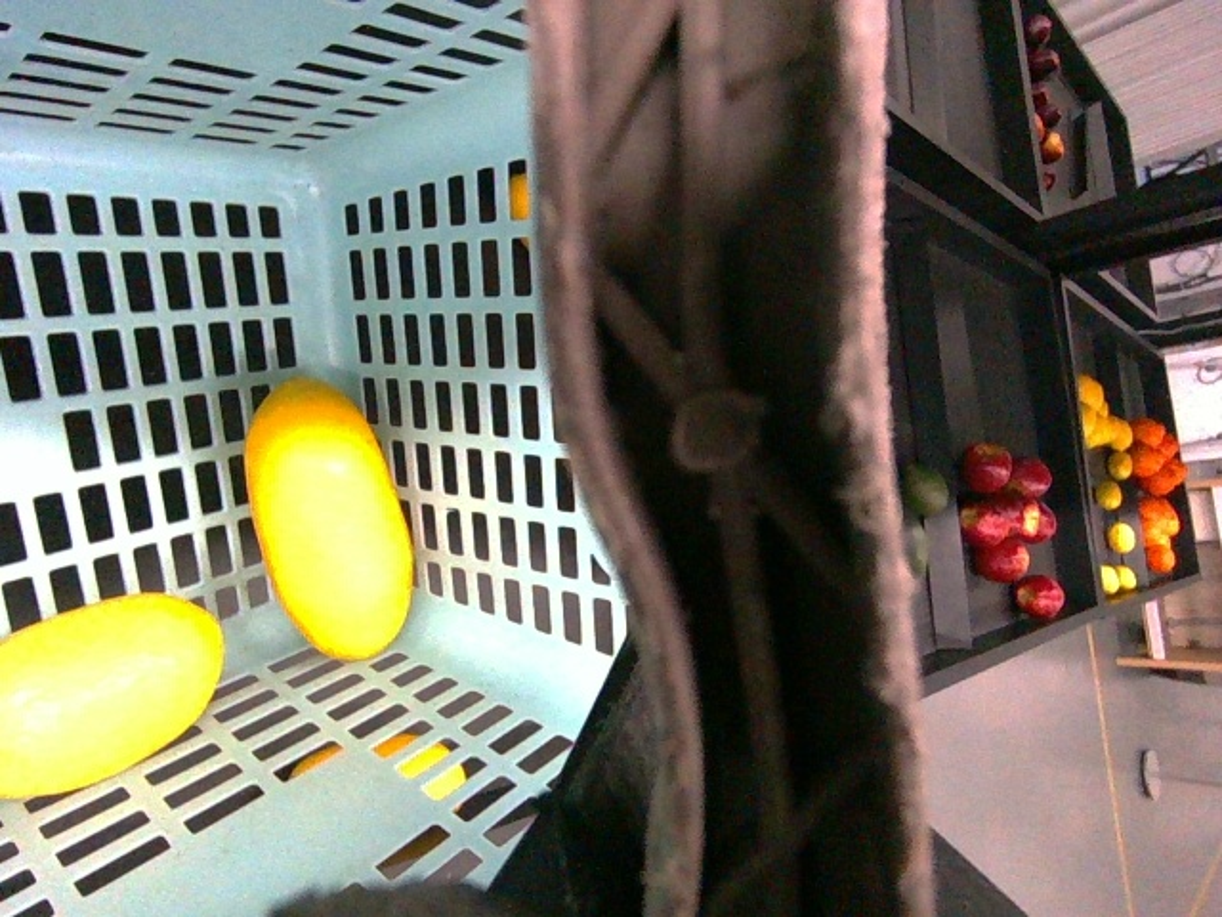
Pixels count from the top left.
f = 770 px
Input: Of the mango at (327, 516) and the lemon at (96, 690), which sits deeper in the scene?
Output: The mango.
Input: Find the true width of the mango at (327, 516). Round it.
Output: 0.05 metres.
Input: What's the span of the mango at (327, 516) along its longest direction? Round it.
Output: 0.11 metres.
